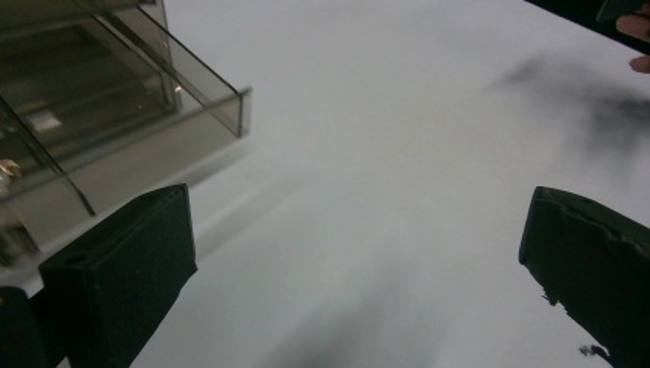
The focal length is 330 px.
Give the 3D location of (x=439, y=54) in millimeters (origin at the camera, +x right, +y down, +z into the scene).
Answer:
(119, -135, 346)

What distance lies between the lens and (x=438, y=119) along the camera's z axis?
0.27 metres

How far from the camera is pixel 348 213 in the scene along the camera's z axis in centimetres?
19.6

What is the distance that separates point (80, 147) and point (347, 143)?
159mm

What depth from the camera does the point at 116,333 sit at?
0.197 ft

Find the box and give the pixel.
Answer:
(114,100)

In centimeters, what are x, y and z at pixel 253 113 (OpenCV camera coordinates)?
(-5.0, -5.0, 23.4)

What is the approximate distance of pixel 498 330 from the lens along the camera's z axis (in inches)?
6.60

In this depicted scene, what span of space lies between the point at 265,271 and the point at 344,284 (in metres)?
0.04

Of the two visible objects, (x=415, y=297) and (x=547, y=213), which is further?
(x=415, y=297)

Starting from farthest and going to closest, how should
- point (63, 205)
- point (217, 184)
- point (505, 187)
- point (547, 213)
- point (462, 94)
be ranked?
1. point (462, 94)
2. point (505, 187)
3. point (217, 184)
4. point (63, 205)
5. point (547, 213)

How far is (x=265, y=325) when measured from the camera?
0.484 ft

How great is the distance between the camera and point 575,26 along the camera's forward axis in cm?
48.2

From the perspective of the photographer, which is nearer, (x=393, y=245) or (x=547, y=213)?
(x=547, y=213)

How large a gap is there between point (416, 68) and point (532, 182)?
14.7cm

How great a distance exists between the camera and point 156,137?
0.415 ft

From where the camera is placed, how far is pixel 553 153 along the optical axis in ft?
0.90

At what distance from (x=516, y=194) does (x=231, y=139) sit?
19.5 centimetres
